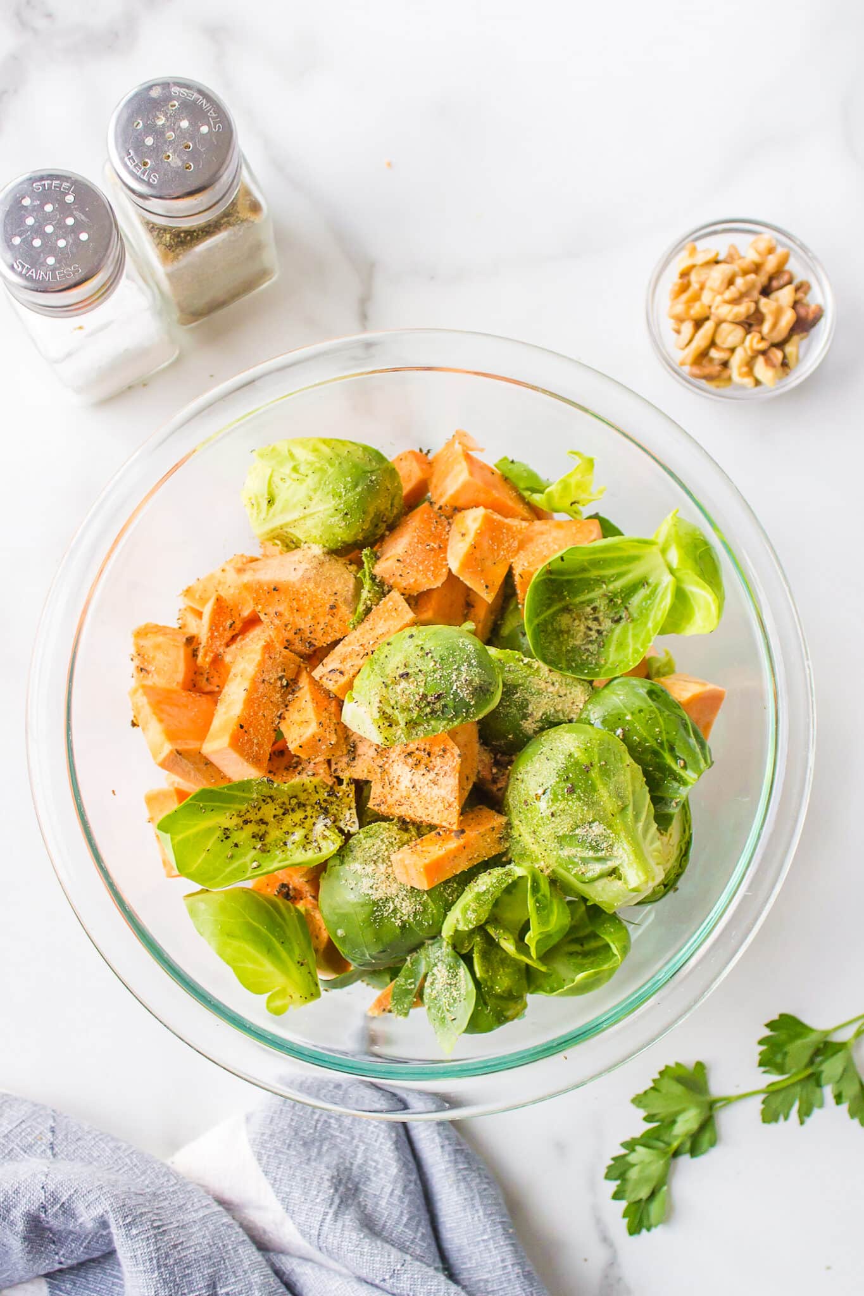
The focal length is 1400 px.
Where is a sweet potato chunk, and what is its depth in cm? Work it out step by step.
Pixel: (250, 707)
Endpoints: (230, 778), (266, 628)
Apparent span = √((266 - 230)² + (778 - 628)²) = 154 px
Physical span ≈ 4.3 cm
Distance = focal length · physical span / apparent span = 1400 · 4.3 / 154 = 39.1 cm
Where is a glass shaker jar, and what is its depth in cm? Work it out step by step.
Pixel: (189, 196)
Endpoints: (148, 82), (226, 305)
Apparent span = √((226 - 148)² + (305 - 82)²) = 236 px
Physical span ≈ 7.1 cm
Distance = focal length · physical span / apparent span = 1400 · 7.1 / 236 = 42.1 cm
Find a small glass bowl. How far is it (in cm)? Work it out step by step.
Pixel: (742, 240)
Endpoints: (648, 292), (836, 317)
Apparent span = √((836 - 648)² + (317 - 292)²) = 190 px
Physical span ≈ 6.4 cm
Distance = focal length · physical span / apparent span = 1400 · 6.4 / 190 = 47.2 cm
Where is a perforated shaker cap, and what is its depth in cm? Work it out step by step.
Pixel: (175, 149)
Endpoints: (147, 82), (206, 217)
Apparent span = √((206 - 147)² + (217 - 82)²) = 147 px
Physical span ≈ 4.4 cm
Distance = focal length · physical span / apparent span = 1400 · 4.4 / 147 = 41.9 cm
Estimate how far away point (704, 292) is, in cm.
46.6
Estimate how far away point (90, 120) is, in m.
0.471
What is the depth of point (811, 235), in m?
0.476
